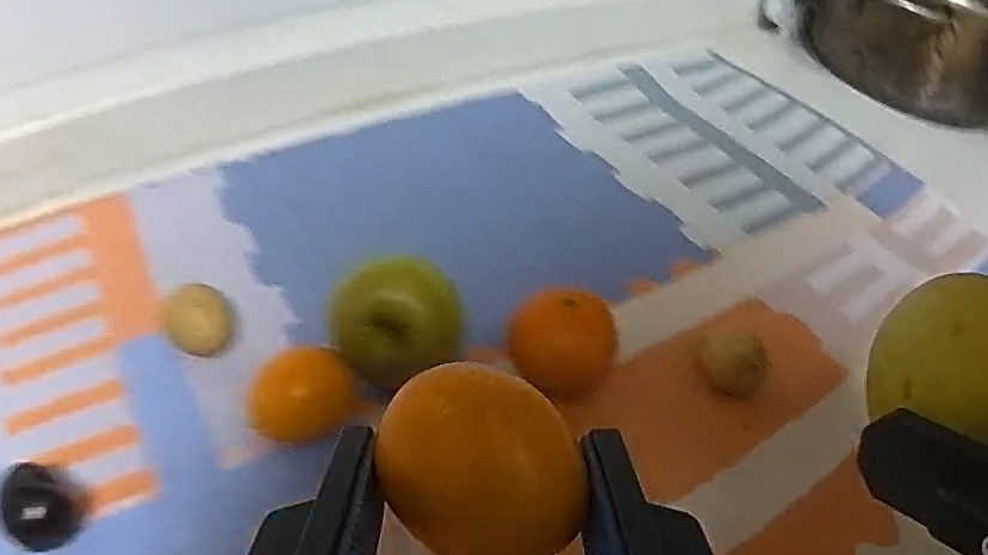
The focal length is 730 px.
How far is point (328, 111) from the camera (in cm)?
41.2
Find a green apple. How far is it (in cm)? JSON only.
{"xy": [396, 318], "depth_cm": 24.2}
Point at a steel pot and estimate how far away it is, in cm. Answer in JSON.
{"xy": [906, 26], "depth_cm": 44.5}
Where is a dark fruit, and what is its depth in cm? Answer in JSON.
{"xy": [38, 505], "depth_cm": 19.0}
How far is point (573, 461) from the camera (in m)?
0.110
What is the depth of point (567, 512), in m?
0.106
